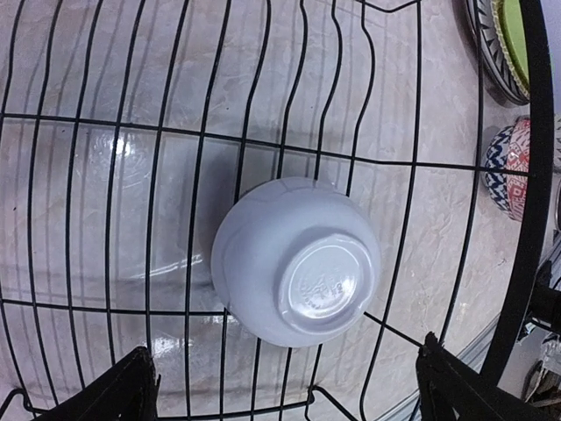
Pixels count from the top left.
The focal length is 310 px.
Input: For my depth test, please say which of the white bowl at x=294, y=265 and the red-patterned bowl at x=519, y=146 is the farther object.
1: the white bowl
2: the red-patterned bowl
Output: 2: the red-patterned bowl
Input: distance the red-patterned bowl at x=519, y=146 and the white bowl at x=294, y=265
1: 394 mm
2: 270 mm
Output: 2: 270 mm
Input: Width of the white bowl at x=294, y=265 greater than 200 mm?
1: No
2: Yes
Output: 1: No
